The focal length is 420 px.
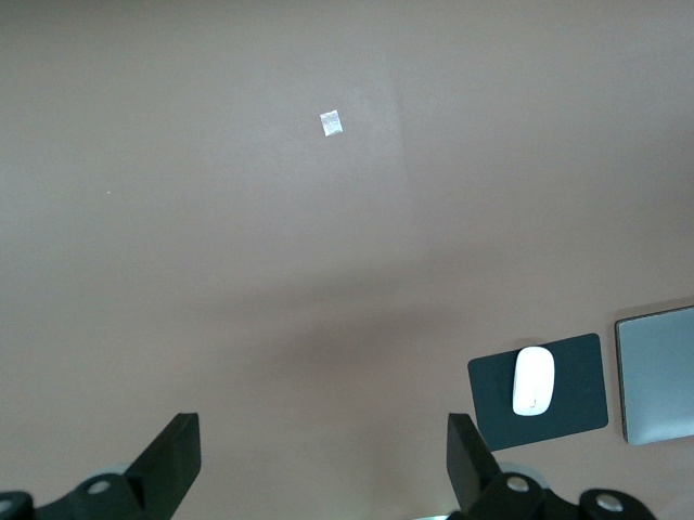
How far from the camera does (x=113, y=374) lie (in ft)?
2.074

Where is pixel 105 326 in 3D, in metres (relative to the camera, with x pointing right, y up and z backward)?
(-0.363, -0.092, -0.618)

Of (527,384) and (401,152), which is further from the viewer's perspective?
(527,384)

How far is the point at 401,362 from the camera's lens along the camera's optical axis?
64.1 cm

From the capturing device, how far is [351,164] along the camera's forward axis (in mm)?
585

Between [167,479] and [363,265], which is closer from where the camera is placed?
[167,479]

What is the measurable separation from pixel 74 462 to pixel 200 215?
448 mm

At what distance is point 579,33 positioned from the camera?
1.834ft

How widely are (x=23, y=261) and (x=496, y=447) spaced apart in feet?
2.522

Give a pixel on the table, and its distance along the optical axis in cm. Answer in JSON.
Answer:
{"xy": [326, 434], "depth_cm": 66.1}

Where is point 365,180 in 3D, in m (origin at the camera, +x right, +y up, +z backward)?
(0.022, 0.118, -0.589)

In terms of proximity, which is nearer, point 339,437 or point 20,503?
point 20,503

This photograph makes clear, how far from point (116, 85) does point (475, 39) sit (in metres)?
0.483

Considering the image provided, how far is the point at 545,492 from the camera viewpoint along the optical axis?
4.09 inches

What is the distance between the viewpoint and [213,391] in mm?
642

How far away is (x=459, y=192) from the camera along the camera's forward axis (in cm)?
59.6

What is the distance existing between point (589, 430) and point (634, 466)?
0.107 m

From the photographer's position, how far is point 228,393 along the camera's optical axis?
2.110 ft
